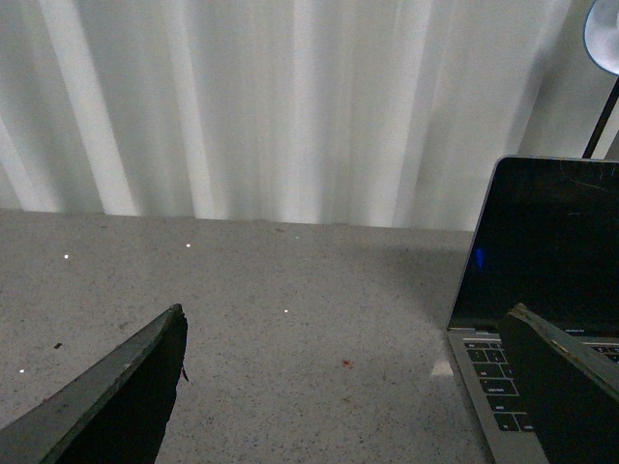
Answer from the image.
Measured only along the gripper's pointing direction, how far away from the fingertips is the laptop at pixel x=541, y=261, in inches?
Roughly 9.4 inches

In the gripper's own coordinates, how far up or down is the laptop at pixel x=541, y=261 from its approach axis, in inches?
5.5 inches down

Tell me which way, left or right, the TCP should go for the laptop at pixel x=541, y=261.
Right

